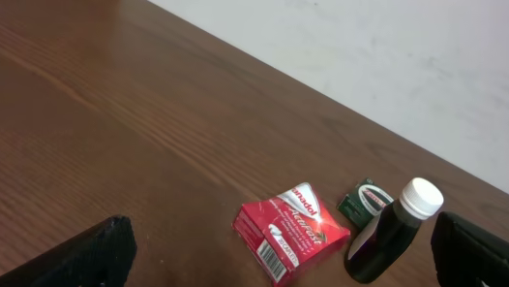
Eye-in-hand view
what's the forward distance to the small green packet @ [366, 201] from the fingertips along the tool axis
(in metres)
0.21 m

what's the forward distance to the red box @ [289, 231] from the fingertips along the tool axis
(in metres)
0.13 m

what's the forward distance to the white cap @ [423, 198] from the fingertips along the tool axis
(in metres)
0.13 m

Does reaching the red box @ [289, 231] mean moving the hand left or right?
Right

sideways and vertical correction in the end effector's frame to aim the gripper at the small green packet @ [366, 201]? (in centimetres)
Right: 10 cm; down: 17 cm

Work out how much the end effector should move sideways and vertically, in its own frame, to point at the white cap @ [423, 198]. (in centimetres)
Right: 12 cm; down: 10 cm

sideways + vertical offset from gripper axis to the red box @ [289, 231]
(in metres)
Right: 0.01 m; down: 0.13 m

